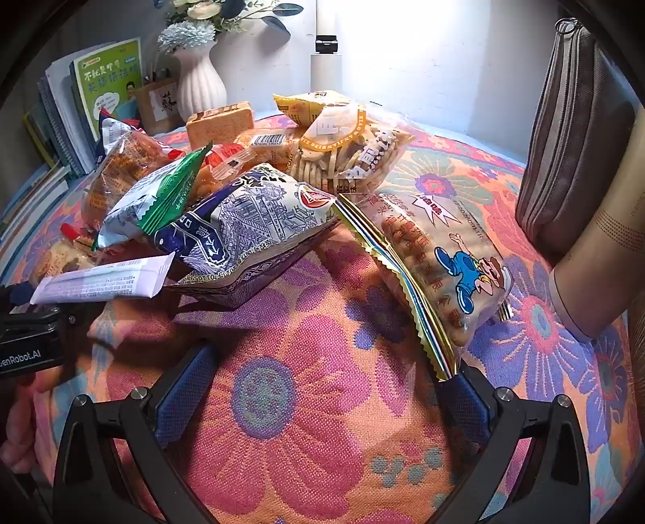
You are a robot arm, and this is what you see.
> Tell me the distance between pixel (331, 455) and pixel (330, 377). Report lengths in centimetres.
approx. 3.4 centimetres
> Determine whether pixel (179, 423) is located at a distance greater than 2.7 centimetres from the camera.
yes
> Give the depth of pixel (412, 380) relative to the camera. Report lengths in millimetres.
approx. 94 millimetres
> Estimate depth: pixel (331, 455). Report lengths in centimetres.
approx. 7.6 centimetres
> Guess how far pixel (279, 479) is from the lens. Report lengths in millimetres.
approx. 69 millimetres
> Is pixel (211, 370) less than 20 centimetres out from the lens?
yes
